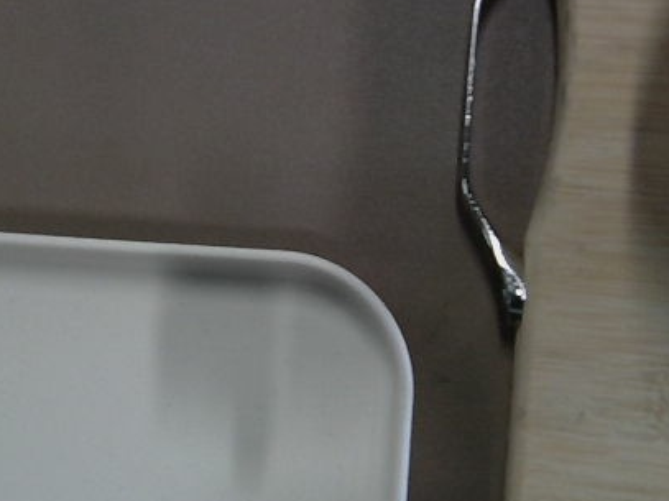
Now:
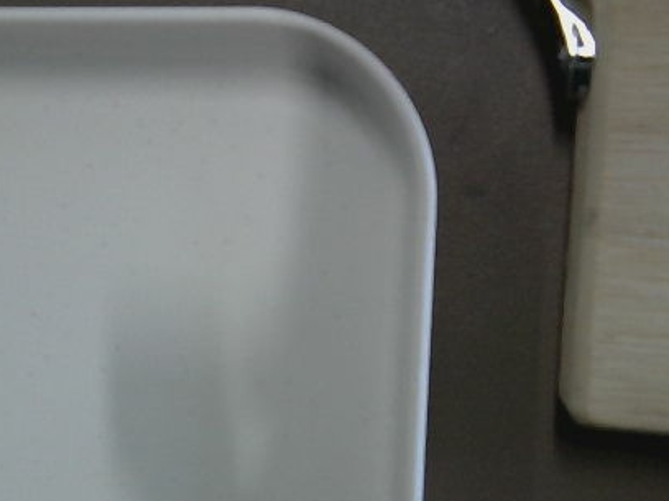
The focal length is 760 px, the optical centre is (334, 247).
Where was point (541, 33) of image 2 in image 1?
[491, 271]
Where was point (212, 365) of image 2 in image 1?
[247, 499]
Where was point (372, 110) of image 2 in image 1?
[370, 318]
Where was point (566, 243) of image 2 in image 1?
[508, 422]
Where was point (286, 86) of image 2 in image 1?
[308, 297]
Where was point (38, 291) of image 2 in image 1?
[119, 438]
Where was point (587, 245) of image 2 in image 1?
[518, 433]
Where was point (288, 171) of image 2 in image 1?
[308, 359]
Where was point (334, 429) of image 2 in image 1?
out of view
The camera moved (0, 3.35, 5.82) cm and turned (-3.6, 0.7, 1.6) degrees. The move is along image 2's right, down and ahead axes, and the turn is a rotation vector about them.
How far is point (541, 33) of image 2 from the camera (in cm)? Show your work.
Match in image 1: (491, 271)
Lens distortion: small
Without the rotation = (491, 271) rotated by (3.6, -0.7, -1.6) degrees = (481, 219)
Parallax in y = 219 - 33 = 186 px
Pixels from centre = 219 - 247 = -28 px
Depth = (focal length · move down - pixels from centre · move ahead) / parallax = (760 · 3.35 - (-28) · 5.82) / 186 = (2546 - (-162.96)) / 186 = 2708.96 / 186 = 14.6 cm
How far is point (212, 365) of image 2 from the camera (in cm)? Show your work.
Match in image 1: (247, 499)
Lens distortion: small
Without the rotation = (247, 499) rotated by (3.6, -0.7, -1.6) degrees = (246, 450)
Parallax in y = 450 - 365 = 85 px
Pixels from centre = 450 - 247 = 203 px
Depth = (focal length · move down - pixels from centre · move ahead) / parallax = (760 · 3.35 - 203 · 5.82) / 85 = (2546 - 1181.46) / 85 = 1364.54 / 85 = 16.1 cm
